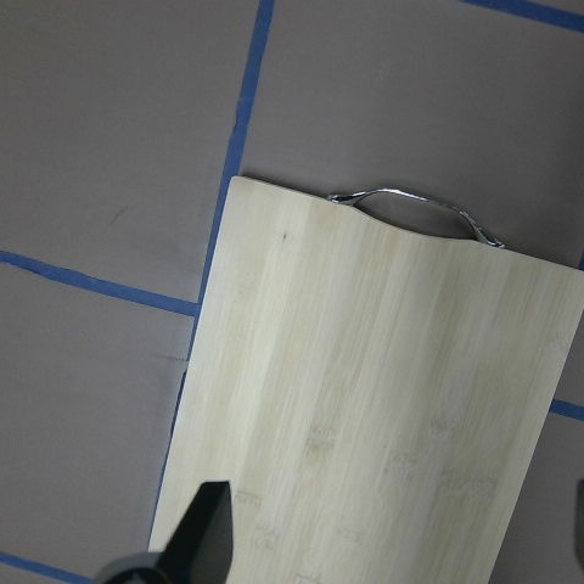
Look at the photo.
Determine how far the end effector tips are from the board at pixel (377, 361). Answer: 21.7 centimetres from the fingertips.
